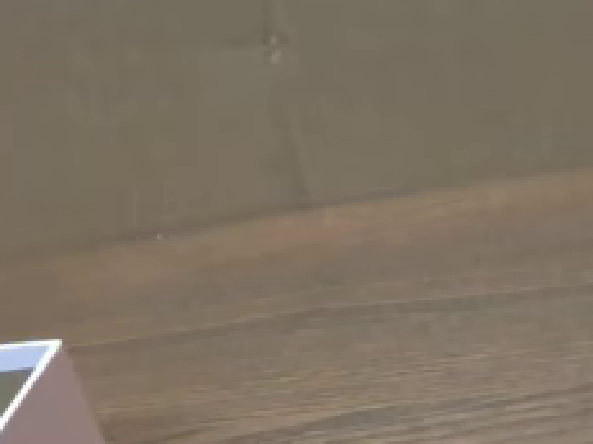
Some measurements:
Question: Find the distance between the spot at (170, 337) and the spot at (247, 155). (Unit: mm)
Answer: 171

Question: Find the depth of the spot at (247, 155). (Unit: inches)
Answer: 24.8

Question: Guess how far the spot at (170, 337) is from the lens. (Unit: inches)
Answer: 20.3

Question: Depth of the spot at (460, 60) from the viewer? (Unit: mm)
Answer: 577

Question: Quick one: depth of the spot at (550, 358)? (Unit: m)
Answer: 0.412

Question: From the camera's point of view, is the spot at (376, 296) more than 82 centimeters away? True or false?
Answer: false

